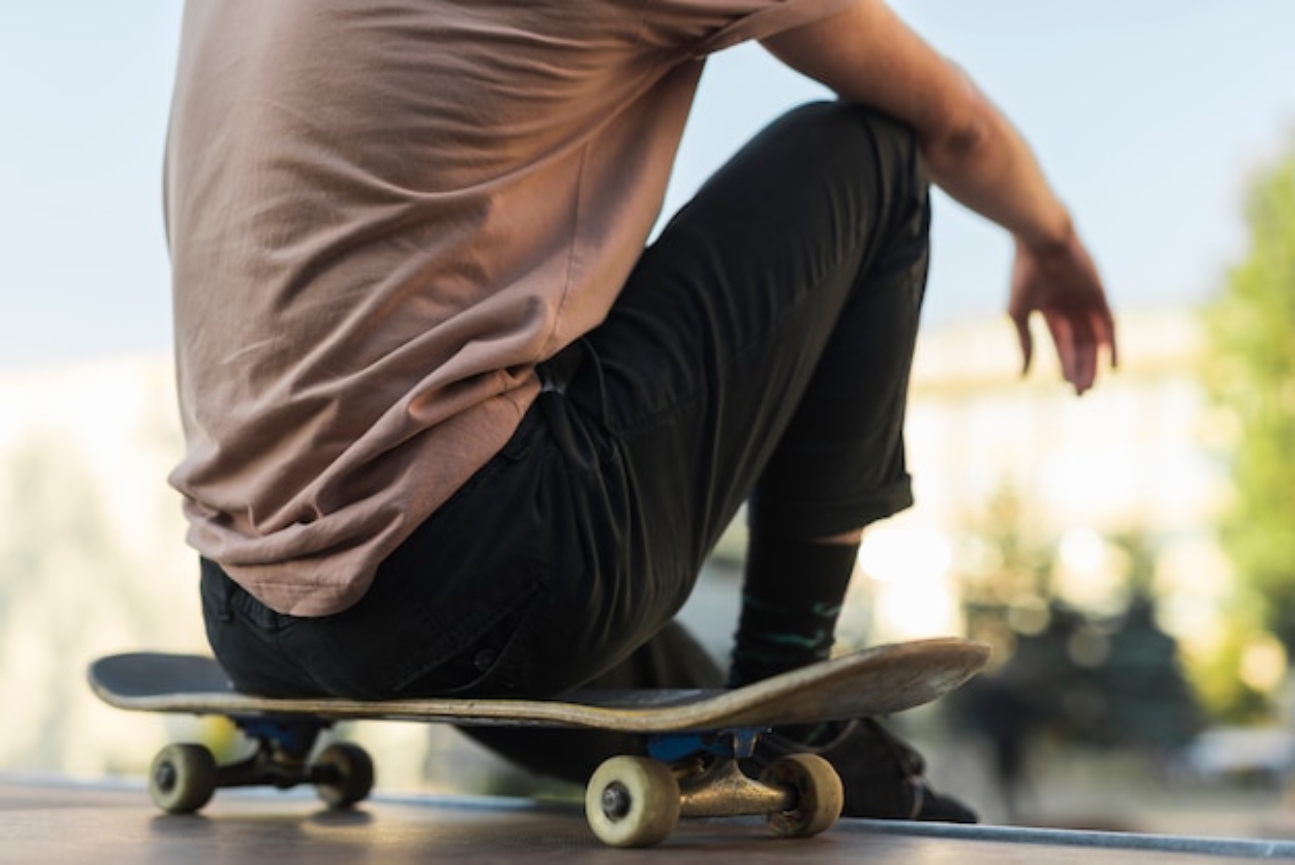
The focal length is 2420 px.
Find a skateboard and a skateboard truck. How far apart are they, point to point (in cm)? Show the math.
Skateboard: pixel (615, 787), depth ≈ 176.6 cm
Skateboard truck: pixel (708, 789), depth ≈ 180.0 cm
Gap across the image ≈ 6.9 cm
Depth gap = 180.0 - 176.6 = 3.4 cm
Distance = sqrt(gap across the image^2 + depth gap^2) = sqrt(6.9^2 + 3.4^2) = 7.7 cm
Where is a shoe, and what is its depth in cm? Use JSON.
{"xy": [871, 772], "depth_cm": 210.1}
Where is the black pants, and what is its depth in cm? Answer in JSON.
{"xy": [650, 445], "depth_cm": 181.0}
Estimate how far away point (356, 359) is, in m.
1.78
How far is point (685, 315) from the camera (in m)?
1.84
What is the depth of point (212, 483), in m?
1.87
